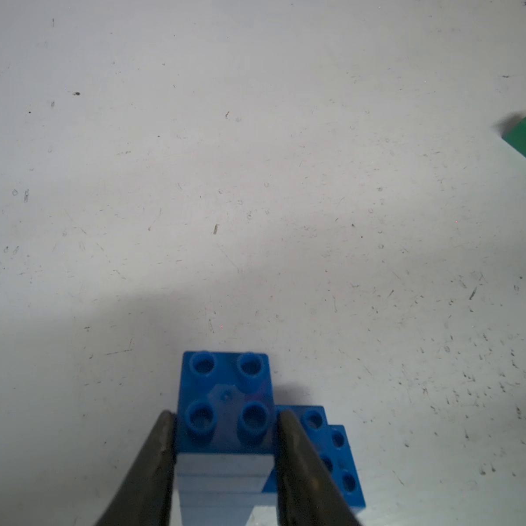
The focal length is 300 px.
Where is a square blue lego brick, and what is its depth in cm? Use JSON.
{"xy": [224, 408], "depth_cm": 9.0}
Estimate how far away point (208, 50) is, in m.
0.30
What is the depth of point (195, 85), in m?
0.28
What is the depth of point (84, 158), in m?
0.26
